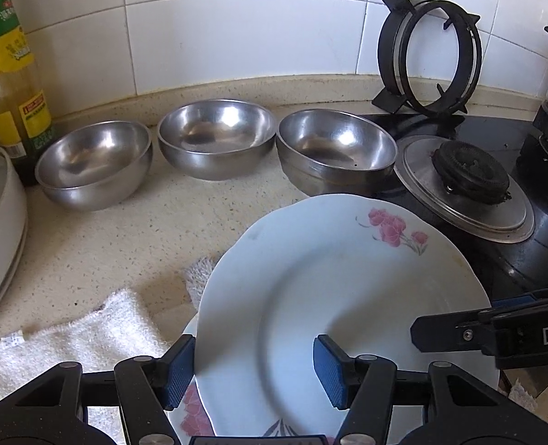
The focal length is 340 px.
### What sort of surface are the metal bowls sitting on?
A beige speckled countertop

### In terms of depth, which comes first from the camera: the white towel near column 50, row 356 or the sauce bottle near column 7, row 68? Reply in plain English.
In this photo, of the white towel near column 50, row 356 and the sauce bottle near column 7, row 68, the one closer to the camera is the white towel.

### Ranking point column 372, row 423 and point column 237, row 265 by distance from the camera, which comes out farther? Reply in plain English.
Between point column 237, row 265 and point column 372, row 423, the one that lies farther from the camera is point column 237, row 265.

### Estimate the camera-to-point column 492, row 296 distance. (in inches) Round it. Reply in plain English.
Point column 492, row 296 sits 10 inches from the camera.

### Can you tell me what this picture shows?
A black gripper is positioned by a white plate with pink flowers, with metal bowls, a white cloth and part of a stove around it.

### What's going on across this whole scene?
A large white plate decorated with pink flowers is tilted up in front of a black gripper. Behind it, three shiny metal bowls are lined up near a tiled wall, with a metal lid and a black ring-shaped stand on the right. A white cloth lies at the lower left, and part of a bottle with a yellow label shows at the upper left.

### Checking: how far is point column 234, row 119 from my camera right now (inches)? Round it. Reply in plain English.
Point column 234, row 119 is at a depth of 13 inches.

